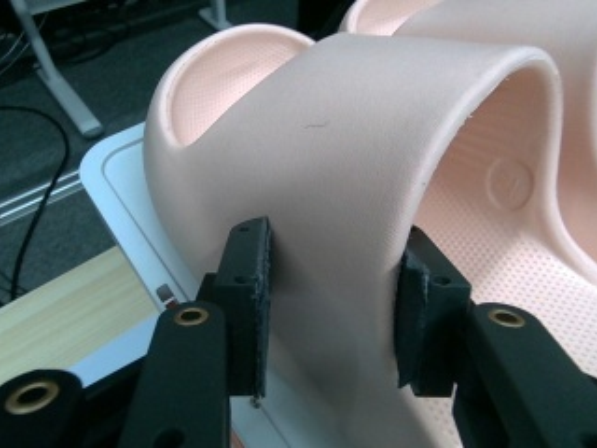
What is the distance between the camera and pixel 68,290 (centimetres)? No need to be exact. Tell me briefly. Approximately 34cm.
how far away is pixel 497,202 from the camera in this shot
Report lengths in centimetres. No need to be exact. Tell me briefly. It's roughly 16cm from the lens.
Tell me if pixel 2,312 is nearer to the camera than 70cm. yes
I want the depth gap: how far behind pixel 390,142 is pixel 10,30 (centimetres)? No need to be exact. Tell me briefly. 158cm behind.
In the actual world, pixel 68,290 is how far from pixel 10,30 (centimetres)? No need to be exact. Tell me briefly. I get 189cm.
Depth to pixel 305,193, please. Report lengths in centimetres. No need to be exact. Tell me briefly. Estimated at 10cm.
